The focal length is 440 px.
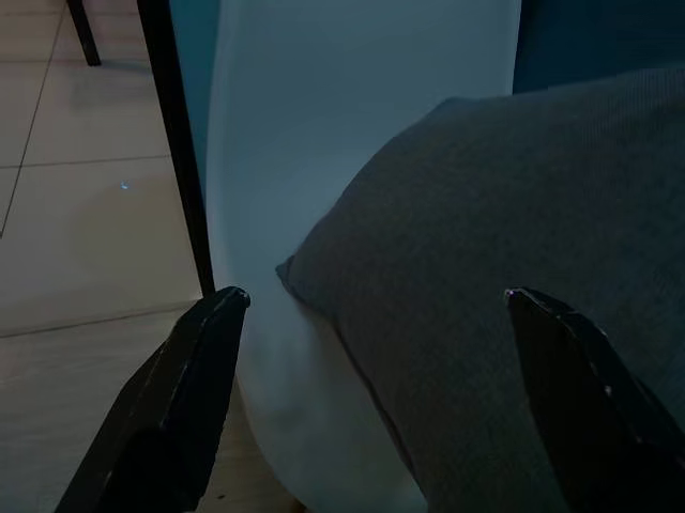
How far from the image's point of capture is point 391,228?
0.26 meters

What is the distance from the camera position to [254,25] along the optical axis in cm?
38.3

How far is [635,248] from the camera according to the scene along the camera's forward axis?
0.594 ft

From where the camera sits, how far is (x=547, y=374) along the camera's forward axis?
0.09 metres

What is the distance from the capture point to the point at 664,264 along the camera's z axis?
0.17 meters

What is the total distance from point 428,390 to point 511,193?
0.11m

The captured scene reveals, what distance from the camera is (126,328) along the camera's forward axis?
0.85m

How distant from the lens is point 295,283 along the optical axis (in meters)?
0.35

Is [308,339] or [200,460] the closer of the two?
[200,460]

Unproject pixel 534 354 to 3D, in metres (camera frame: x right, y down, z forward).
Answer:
(0.043, 0.023, 0.098)

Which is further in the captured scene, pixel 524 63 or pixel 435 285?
pixel 524 63

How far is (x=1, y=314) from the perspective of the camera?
84.0cm

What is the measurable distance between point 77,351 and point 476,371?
0.85 metres

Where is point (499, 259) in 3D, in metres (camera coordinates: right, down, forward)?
(0.073, 0.003, 0.209)

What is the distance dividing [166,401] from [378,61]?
43.4 cm

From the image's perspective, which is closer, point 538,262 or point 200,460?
point 200,460

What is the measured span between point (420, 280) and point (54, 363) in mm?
833
